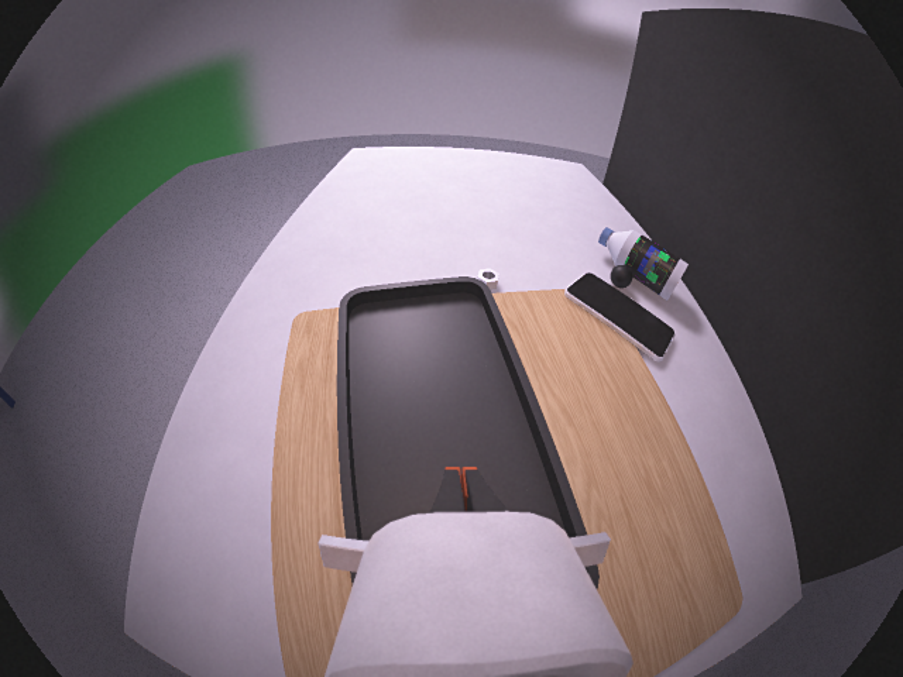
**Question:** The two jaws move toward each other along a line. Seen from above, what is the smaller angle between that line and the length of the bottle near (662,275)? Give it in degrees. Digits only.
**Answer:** 47

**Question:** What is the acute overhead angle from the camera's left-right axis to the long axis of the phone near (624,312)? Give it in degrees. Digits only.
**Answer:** 47

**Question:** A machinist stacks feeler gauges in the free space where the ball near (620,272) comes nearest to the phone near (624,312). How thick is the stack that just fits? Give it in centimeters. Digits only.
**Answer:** 1

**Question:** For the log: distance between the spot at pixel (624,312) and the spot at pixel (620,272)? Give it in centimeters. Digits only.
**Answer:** 7

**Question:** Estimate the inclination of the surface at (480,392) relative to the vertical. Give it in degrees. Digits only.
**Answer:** 90

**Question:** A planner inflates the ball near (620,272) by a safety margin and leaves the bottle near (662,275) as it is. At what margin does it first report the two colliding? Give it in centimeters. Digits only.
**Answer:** 1

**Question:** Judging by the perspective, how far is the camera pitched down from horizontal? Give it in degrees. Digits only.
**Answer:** 49

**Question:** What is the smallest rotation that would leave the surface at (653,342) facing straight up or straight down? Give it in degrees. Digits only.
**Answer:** 0

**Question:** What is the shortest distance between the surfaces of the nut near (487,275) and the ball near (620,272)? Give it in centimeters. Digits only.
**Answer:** 17

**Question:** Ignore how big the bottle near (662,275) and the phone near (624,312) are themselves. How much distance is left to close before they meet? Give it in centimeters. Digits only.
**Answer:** 5

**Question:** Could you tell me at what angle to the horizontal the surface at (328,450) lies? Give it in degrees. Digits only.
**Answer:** 0

